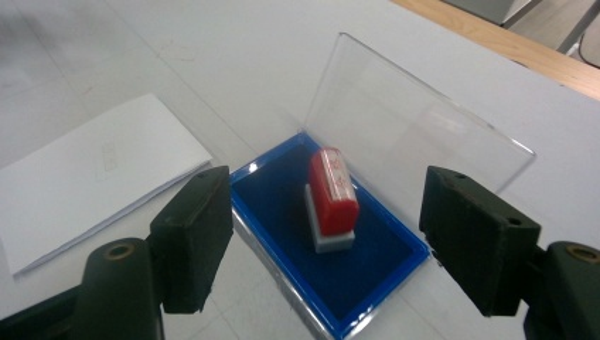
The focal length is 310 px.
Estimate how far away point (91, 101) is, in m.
0.297
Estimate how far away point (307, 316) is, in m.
0.188
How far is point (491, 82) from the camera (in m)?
0.324
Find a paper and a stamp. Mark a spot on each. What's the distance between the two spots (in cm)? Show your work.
Paper: pixel (91, 176), depth ≈ 23.7 cm
Stamp: pixel (330, 197), depth ≈ 16.8 cm
Difference across the image ≈ 17.8 cm
Depth difference = 23.7 - 16.8 = 6.9 cm
Total distance = √(difference across the image² + depth difference²) = √(17.8² + 6.9²) = 19.1 cm
